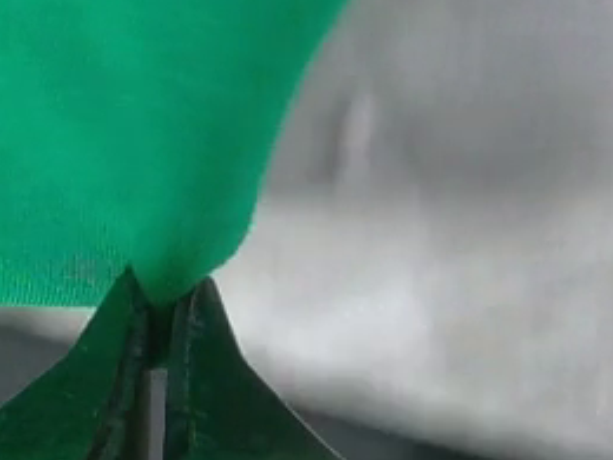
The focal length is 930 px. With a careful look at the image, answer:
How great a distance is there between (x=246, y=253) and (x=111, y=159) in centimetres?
4.2

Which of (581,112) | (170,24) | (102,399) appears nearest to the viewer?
(102,399)

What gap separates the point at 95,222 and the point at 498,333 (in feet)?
0.30

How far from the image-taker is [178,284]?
15.9cm

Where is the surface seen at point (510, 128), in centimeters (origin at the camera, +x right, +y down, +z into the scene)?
(3.3, -1.7, 15.7)

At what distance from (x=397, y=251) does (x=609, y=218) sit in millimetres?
38

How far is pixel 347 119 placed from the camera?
0.15 m

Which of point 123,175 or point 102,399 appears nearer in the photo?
point 102,399

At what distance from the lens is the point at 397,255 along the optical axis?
182 mm

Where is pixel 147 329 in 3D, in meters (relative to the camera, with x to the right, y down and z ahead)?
(-0.020, 0.012, 0.116)

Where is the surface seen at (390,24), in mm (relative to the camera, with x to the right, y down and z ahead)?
(12, -31, 140)

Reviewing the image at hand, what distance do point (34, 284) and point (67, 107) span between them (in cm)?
3.7

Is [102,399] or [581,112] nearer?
[102,399]

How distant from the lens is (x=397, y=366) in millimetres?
212

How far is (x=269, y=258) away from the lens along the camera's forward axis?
183mm

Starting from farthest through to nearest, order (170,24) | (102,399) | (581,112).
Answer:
(581,112)
(170,24)
(102,399)

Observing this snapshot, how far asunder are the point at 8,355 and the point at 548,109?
4.97 inches

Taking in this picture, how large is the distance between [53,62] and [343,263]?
0.238ft

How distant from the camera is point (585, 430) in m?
0.23

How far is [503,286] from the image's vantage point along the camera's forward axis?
7.47 inches

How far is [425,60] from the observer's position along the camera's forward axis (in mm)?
146

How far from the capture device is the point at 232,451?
0.08 metres
